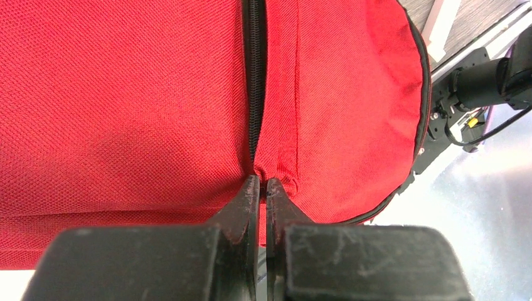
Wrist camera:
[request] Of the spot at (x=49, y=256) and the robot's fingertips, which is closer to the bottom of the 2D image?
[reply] the spot at (x=49, y=256)
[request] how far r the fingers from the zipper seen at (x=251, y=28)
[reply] approx. 0.086 metres
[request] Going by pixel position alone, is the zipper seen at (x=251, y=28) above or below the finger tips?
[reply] above
